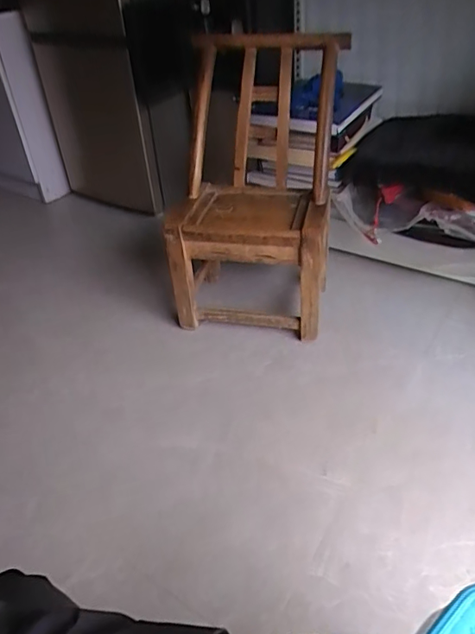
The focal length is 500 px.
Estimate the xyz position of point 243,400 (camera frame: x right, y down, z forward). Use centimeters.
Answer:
(1.4, 20.4, 123.2)

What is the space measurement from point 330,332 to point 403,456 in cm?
41.1

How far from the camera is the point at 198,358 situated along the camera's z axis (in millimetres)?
1364

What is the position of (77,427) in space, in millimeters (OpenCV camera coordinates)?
(-369, 256, 1162)

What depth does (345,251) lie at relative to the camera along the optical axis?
158.0cm

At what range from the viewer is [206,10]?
4.429 feet

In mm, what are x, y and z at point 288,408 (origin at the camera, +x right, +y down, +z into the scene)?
(116, 209, 1158)

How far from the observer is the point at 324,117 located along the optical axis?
112.4 centimetres

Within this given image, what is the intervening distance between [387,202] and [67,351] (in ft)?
3.11

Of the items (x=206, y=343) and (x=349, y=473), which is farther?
(x=206, y=343)

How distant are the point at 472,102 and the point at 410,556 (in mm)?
1343

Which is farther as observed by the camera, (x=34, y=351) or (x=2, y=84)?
(x=2, y=84)

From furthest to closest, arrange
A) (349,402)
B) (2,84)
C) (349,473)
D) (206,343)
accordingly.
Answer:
(2,84), (206,343), (349,402), (349,473)

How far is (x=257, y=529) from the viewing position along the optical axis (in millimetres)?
1038

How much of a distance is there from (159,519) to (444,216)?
102.8 centimetres

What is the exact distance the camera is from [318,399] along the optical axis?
3.780 feet

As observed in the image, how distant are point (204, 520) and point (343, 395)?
40.9cm

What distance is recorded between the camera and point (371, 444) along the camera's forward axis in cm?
104.9

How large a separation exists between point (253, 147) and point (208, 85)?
0.30 meters

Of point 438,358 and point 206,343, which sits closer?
point 438,358

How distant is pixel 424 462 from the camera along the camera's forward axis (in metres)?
1.01

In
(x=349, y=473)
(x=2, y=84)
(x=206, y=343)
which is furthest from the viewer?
(x=2, y=84)

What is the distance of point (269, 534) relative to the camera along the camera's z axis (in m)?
1.03
